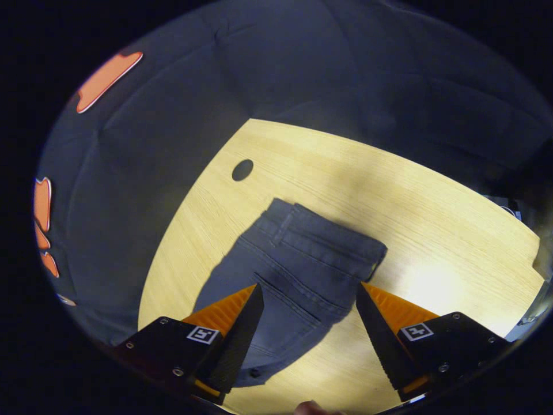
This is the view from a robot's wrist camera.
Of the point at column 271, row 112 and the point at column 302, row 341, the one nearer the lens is the point at column 302, row 341.
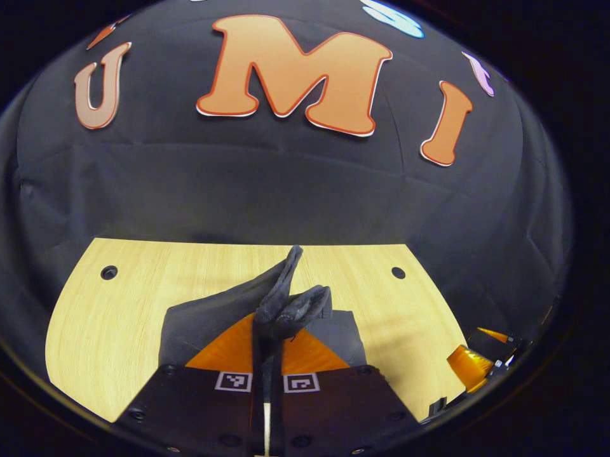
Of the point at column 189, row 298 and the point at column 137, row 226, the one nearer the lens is the point at column 189, row 298.
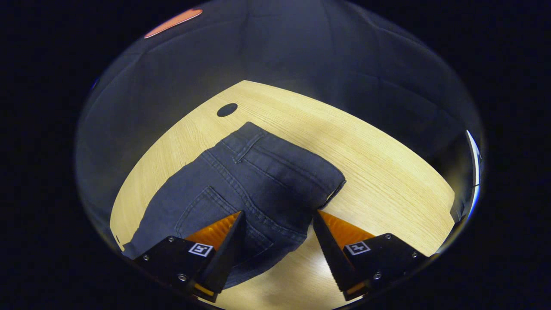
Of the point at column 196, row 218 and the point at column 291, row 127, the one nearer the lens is the point at column 196, row 218.
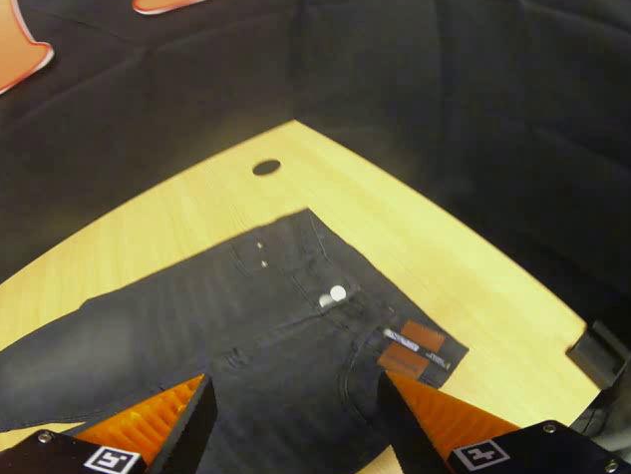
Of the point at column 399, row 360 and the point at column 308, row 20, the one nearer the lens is the point at column 399, row 360.
